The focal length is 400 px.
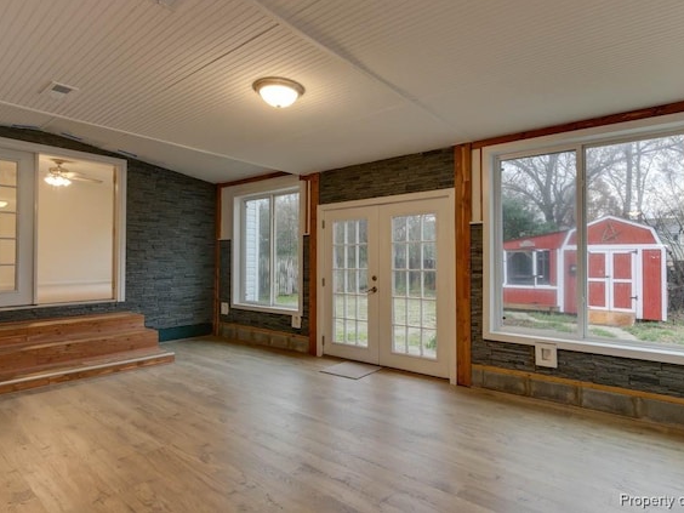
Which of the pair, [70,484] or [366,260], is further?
[366,260]

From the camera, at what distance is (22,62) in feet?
9.12

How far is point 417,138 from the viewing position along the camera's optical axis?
13.0 ft

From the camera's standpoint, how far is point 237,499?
214 cm

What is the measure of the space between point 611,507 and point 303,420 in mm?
2040

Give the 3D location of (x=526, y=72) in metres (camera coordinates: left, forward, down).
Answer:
(-1.21, 2.58, -1.21)

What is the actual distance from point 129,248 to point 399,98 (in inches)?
176

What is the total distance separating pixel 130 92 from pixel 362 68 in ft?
6.04

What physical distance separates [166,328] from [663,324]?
19.8 ft

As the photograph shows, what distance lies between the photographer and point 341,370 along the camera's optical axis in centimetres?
456

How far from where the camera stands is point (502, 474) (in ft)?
7.57

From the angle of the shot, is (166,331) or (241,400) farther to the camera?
(166,331)

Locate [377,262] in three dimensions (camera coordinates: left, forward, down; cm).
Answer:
(-43, 474, 7)

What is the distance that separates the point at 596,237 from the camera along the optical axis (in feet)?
11.0

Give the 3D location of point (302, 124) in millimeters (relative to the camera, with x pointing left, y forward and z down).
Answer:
(356, 3699, -1208)

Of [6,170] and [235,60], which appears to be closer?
[235,60]

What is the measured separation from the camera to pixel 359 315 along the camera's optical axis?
16.3 feet

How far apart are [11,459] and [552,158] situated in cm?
464

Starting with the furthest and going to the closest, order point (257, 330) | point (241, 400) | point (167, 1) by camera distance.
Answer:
point (257, 330)
point (241, 400)
point (167, 1)

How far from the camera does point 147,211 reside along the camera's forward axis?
5938mm

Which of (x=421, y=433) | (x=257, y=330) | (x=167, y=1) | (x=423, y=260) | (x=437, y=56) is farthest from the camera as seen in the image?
(x=257, y=330)

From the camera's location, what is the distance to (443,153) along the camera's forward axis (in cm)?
417

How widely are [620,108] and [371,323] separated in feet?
10.4
